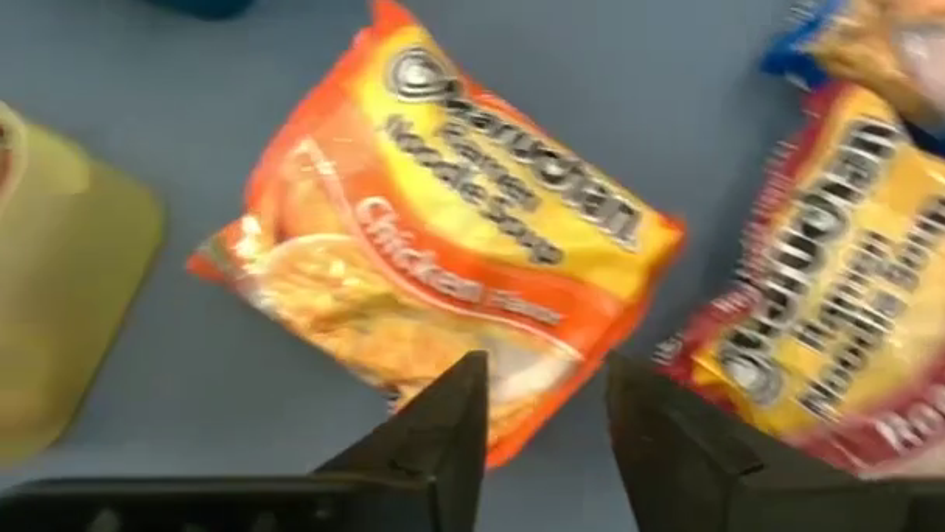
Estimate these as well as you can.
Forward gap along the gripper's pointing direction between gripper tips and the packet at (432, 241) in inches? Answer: 1.9 in.
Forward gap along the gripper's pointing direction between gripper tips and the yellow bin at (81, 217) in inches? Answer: 2.2 in.
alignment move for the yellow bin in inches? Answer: 5.6 in to the left / 0.9 in up.
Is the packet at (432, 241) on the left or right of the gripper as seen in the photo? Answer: Left.
